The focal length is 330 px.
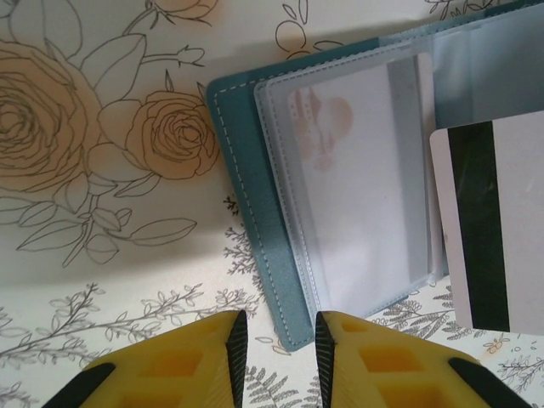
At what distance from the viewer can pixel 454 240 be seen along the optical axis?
0.414 feet

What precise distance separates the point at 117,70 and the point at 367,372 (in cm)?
9.4

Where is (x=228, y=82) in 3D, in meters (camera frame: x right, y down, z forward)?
(-0.013, -0.034, 0.093)

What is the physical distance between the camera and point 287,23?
9.9 centimetres

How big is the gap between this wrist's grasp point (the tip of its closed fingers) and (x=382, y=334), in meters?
0.031

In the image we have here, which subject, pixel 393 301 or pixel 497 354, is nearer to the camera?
pixel 393 301

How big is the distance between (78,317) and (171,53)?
87 mm

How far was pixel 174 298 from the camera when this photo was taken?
0.114m

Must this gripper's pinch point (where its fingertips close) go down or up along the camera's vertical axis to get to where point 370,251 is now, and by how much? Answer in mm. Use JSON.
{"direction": "up", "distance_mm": 17}

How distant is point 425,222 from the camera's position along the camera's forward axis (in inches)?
4.93

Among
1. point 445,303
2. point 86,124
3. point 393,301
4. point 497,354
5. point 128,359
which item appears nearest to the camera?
point 128,359

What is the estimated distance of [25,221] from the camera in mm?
93

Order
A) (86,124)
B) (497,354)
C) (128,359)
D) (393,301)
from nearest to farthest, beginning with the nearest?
(128,359) → (86,124) → (393,301) → (497,354)

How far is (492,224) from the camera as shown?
116mm

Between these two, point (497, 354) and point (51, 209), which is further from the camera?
point (497, 354)

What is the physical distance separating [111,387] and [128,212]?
0.056 m

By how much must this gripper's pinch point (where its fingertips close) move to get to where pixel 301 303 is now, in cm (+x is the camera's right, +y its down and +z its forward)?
(0.8, 0.2, 2.9)

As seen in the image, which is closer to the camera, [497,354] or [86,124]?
[86,124]

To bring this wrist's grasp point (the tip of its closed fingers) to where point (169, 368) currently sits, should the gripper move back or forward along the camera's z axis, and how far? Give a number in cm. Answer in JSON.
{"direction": "back", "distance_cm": 2.3}

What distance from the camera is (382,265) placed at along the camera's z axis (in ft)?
0.408

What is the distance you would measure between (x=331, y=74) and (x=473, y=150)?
0.055m

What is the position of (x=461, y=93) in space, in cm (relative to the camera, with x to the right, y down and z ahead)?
(6.5, -3.8, 11.4)

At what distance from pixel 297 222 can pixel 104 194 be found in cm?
5.9

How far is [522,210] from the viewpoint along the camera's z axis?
0.109 meters

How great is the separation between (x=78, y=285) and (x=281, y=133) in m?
0.079

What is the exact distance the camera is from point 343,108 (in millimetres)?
100

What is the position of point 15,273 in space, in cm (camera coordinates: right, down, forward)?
(-7.6, 2.0, 9.6)
